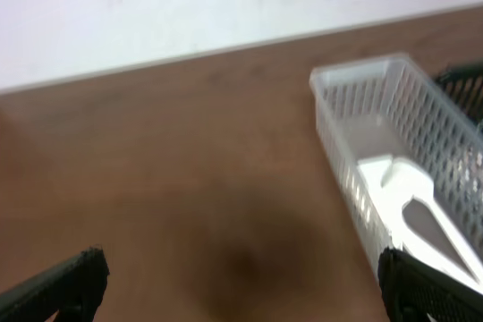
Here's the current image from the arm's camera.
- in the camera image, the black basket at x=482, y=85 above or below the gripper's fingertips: above
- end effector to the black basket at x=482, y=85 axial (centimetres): 28.4
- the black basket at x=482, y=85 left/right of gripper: right
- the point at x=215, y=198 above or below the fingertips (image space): above
